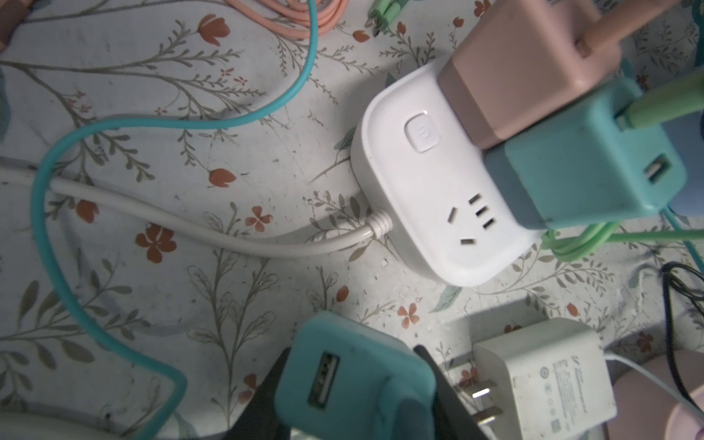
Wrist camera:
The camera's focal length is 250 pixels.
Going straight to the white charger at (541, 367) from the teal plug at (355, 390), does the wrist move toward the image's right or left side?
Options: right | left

right

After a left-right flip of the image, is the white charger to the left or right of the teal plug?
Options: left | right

left

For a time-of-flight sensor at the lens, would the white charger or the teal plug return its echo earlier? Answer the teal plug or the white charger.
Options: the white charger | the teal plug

the teal plug

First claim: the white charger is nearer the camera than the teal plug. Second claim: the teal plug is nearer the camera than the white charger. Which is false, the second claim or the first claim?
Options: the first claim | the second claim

the first claim

